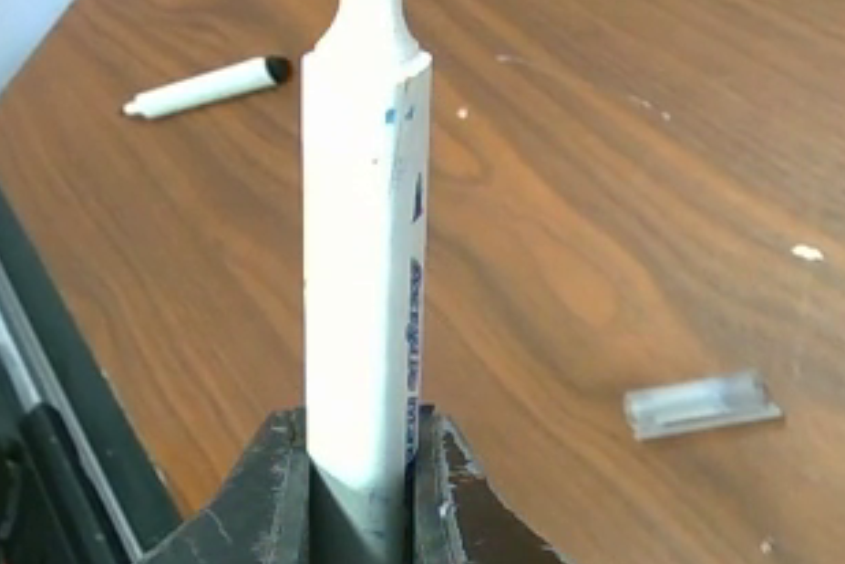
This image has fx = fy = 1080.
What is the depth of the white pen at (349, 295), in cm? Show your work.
True size ≈ 1.2 cm
Opposite edges: (304, 295), (422, 295)
Size in pixels = 422 - 304 = 118 px
Depth = focal length × true size / size in pixels = 1080 × 1.2 / 118 = 11.0 cm
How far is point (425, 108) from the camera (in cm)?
10.4
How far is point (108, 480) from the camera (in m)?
0.47
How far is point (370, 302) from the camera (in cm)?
10.9
